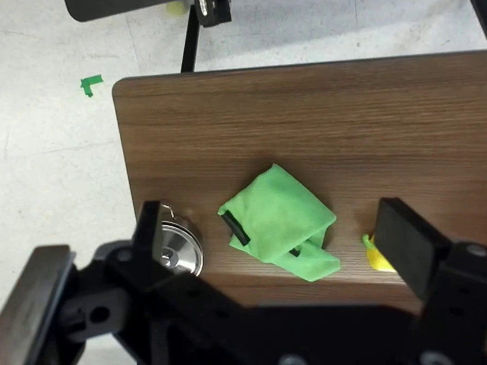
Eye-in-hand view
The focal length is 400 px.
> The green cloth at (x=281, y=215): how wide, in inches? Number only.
4.0
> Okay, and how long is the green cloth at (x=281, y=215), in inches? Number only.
6.0
